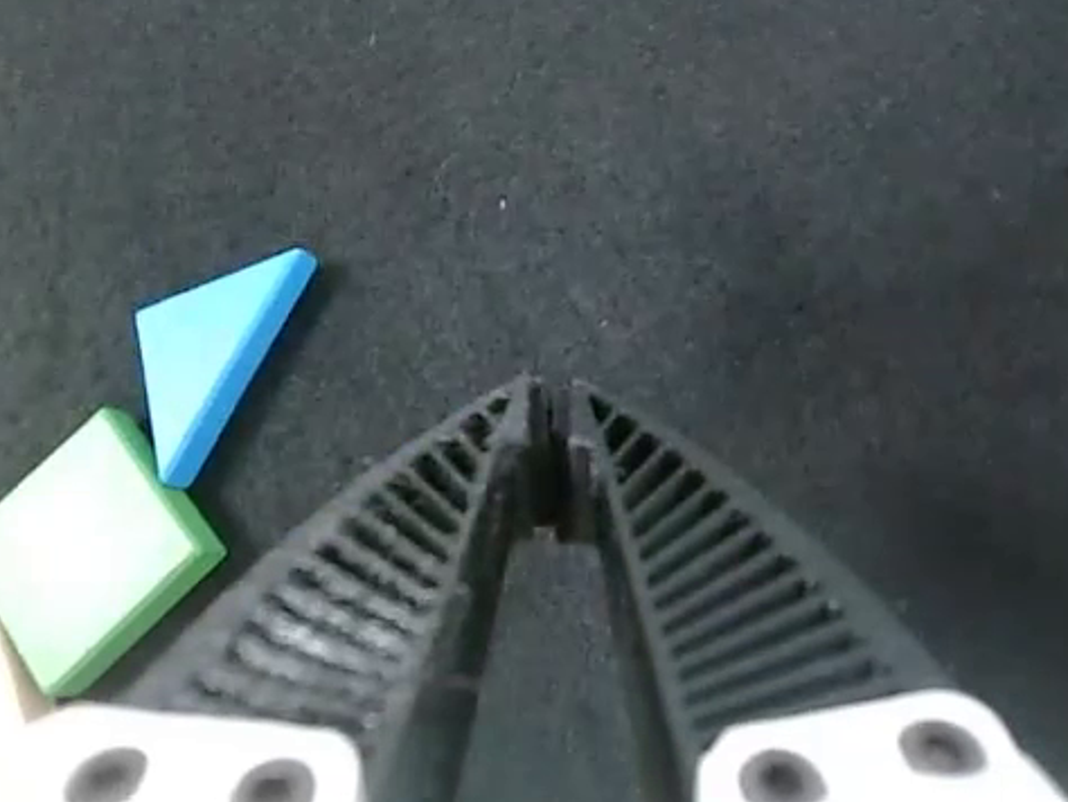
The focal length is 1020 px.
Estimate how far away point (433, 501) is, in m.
0.11
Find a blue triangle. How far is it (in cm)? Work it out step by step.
Location: (215, 348)
Opposite edges: (137, 309), (254, 377)
Apparent size = √((254 − 137)² + (377 − 309)²) = 135 px
Physical size ≈ 2.6 cm
Distance from the camera = focal length × physical size ÷ apparent size = 1020 × 2.6 ÷ 135 = 19.6 cm
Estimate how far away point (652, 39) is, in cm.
19.7
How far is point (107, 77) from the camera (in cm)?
22.0
